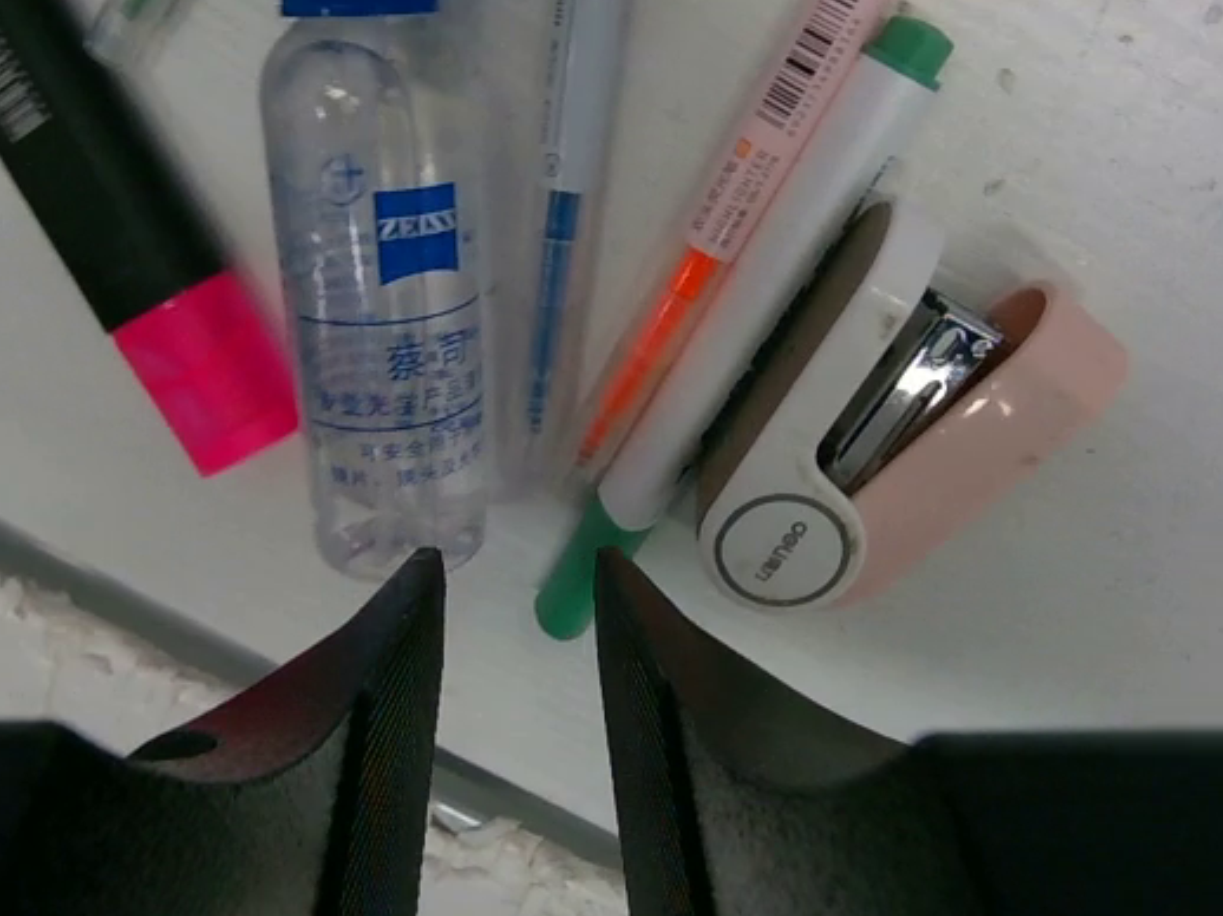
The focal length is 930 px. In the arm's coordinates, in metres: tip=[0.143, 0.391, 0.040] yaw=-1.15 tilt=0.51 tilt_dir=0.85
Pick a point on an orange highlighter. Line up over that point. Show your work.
Orange highlighter: pixel (844, 15)
Spot straight below the gripper: (557, 475)
Error right in the image ≈ 0.042 m
Error up in the image ≈ 0.079 m
Image right, in the arm's axes = (cos(yaw), sin(yaw)) = (cos(-1.15), sin(-1.15)) = (0.408, -0.913)
Image up, in the arm's axes = (-sin(yaw), cos(yaw)) = (0.913, 0.408)
Move = error right × image right + error up × image up = 0.042 × (0.408, -0.913) + 0.079 × (0.913, 0.408) = (0.089, -0.006) m
Goal = tip + move = (0.143, 0.391) + (0.089, -0.006) = (0.232, 0.385) m
Distance to move = √(0.089² + (-0.006)²) = 0.089 m
Already lined up (within 0.02 m)? 0.089 ≥ 0.02, so no
